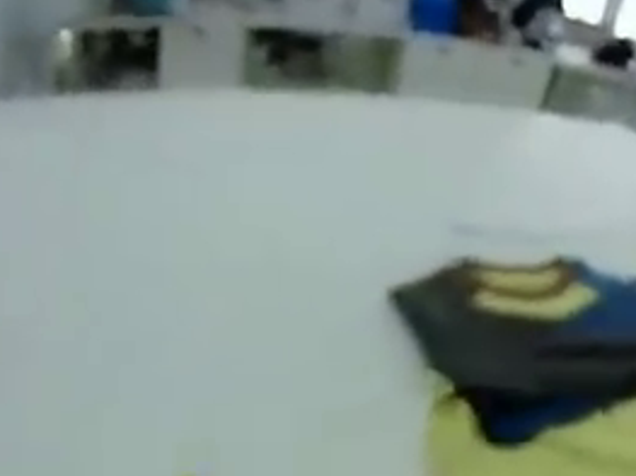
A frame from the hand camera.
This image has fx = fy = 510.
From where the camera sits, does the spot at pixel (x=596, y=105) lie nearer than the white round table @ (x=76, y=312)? no
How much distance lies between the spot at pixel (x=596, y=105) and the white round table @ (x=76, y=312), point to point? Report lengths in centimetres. approx. 252.6 centimetres
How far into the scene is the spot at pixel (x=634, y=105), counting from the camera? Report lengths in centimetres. approx. 205.6 centimetres
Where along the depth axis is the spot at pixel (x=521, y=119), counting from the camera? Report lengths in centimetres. approx. 112.6 centimetres
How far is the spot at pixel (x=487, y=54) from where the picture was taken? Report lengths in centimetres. approx. 236.1 centimetres
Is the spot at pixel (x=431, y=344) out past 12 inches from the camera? yes
